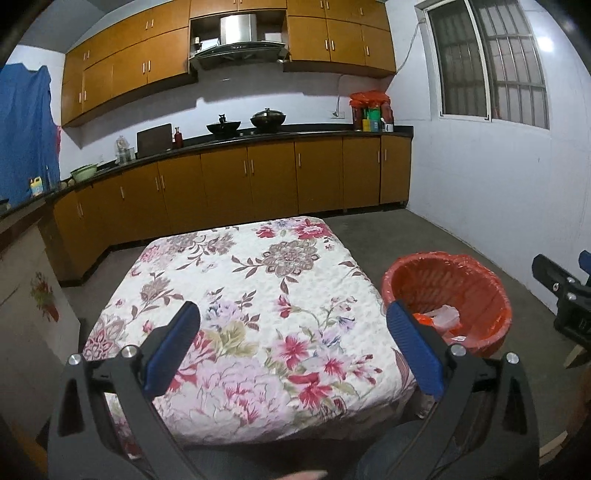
Input: How far does the floral-covered table at (x=240, y=296) lie from the point of view of this shot (metres)? A rough figure will do. Reply in plain English.
Output: Around 0.4 meters.
Input: Check which of pixel (x=215, y=208) and pixel (x=433, y=322) is farther from the camera. Reply in plain English.
Output: Pixel (x=215, y=208) lies farther out.
Input: Depth to pixel (x=300, y=342), please. Answer in metres. A rough figure will do. Reply in plain English.
Output: The camera is 0.3 meters from pixel (x=300, y=342).
Input: How far off is pixel (x=366, y=139) from whoever took this picture (metres)? A rough figure will do. Reply in plain English.
Output: Estimated at 1.8 meters.
Input: Say which is nearer to the lens: pixel (x=271, y=76) or pixel (x=465, y=244). Reply in plain English.
Output: Going with pixel (x=465, y=244).
Input: How far does pixel (x=150, y=82) lie from the point of view of this shot (metres)? A rough figure will do. Reply in plain English.
Output: Roughly 1.3 meters from the viewpoint.
